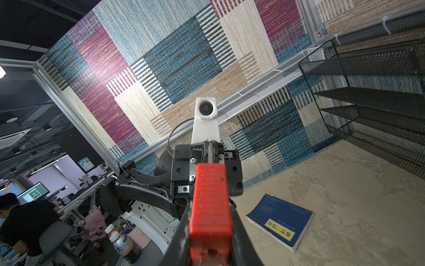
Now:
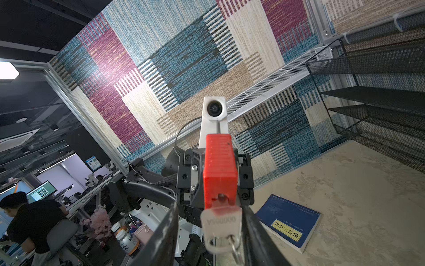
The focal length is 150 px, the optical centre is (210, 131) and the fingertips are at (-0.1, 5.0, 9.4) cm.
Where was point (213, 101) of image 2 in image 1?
[204, 102]
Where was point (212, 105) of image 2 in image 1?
[204, 105]
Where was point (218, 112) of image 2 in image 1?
[209, 112]
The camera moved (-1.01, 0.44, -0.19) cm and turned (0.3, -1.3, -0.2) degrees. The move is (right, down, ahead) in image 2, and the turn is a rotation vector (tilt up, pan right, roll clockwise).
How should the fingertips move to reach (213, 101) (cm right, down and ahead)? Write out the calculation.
Match in image 1: (204, 102)
Lens distortion: small
Without the rotation = (204, 102) rotated by (-0.3, 1.3, 0.2) degrees = (208, 103)
Shift in x = 208 - 213 = -5 px, too small to triangulate
Depth by eye: about 21.9 cm
Right of the camera: about 0.4 cm
Down from the camera: about -4.0 cm
Offset = (right, down, depth) - fingertips = (0.4, -4.0, 21.9) - (-0.1, 5.0, 9.4) = (0.5, -9.0, 12.5) cm
Is that point where the fingertips would close? no
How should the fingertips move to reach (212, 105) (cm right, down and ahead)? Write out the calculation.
Match in image 1: (204, 105)
Lens distortion: small
Without the rotation = (204, 105) rotated by (-0.3, 1.3, 0.2) degrees = (207, 106)
Shift in x = 207 - 212 = -5 px, too small to triangulate
Depth by eye: about 22.1 cm
Right of the camera: about 0.3 cm
Down from the camera: about -3.5 cm
Offset = (right, down, depth) - fingertips = (0.3, -3.5, 22.1) - (-0.1, 5.0, 9.4) = (0.4, -8.5, 12.7) cm
Is that point where the fingertips would close? no
